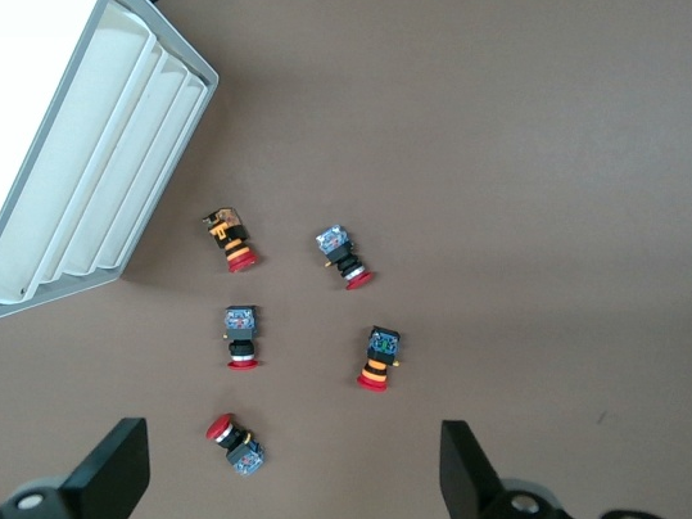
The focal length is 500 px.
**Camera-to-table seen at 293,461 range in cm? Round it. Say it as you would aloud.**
Sixty-six centimetres

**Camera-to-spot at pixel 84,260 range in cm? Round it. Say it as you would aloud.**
Fifty-two centimetres

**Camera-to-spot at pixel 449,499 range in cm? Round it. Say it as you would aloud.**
Fourteen centimetres

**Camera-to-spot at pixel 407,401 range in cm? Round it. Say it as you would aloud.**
Sixty-five centimetres

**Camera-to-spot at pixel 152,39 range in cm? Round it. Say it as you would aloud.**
Thirty-nine centimetres

